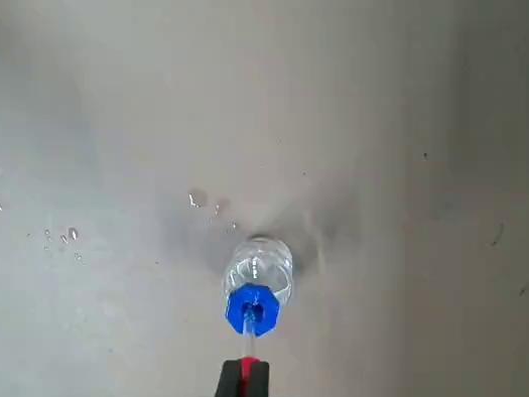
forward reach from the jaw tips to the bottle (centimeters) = 12.8
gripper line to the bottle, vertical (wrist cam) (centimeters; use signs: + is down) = -1.6
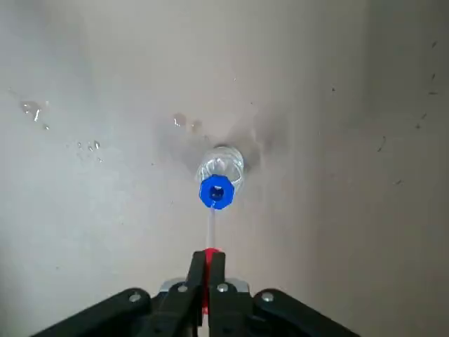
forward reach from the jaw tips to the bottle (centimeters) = 14.2
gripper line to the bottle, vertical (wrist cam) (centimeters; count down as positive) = -3.8
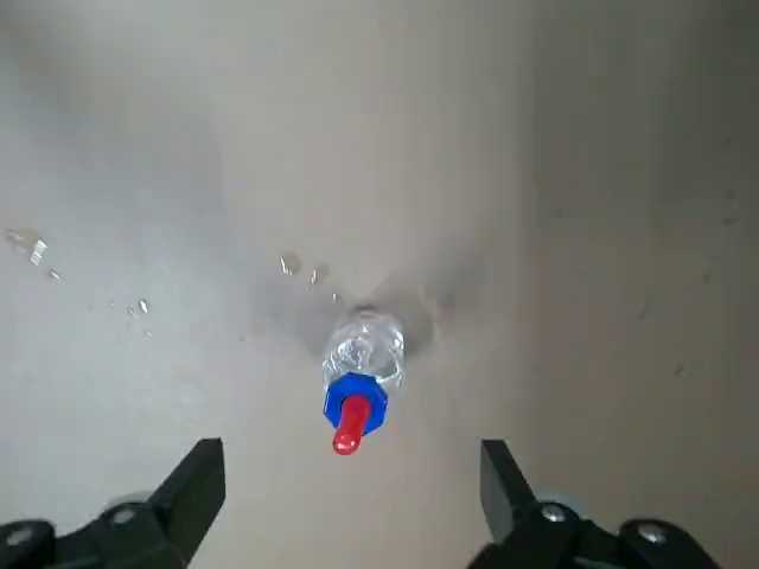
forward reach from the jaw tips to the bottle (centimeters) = 11.4
